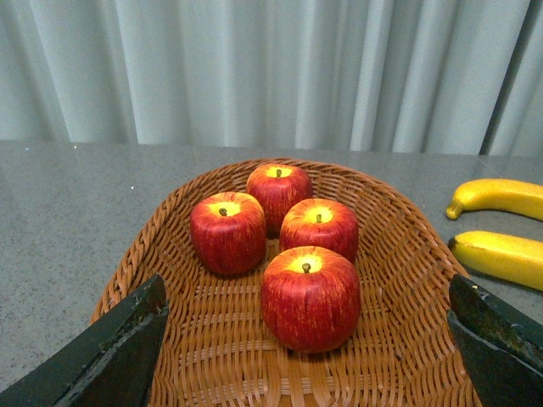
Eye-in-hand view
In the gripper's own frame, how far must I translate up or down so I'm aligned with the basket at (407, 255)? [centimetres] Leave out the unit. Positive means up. -10.7
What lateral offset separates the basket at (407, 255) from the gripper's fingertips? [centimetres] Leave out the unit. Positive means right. 10.6
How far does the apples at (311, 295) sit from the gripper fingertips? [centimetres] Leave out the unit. 11.6
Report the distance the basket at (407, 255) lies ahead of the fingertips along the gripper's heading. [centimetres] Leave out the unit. 14.8
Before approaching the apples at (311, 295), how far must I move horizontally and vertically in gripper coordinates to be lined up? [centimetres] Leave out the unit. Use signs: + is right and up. 1.7, -8.3
